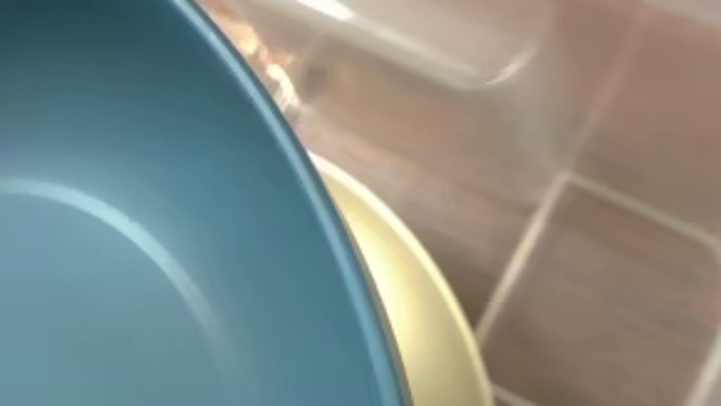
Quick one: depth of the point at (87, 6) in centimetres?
13.2

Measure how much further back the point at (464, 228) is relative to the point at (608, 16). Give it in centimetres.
11.1

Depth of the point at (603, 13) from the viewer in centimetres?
15.9

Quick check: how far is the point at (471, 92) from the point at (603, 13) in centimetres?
3.8

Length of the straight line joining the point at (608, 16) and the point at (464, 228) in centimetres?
12.1

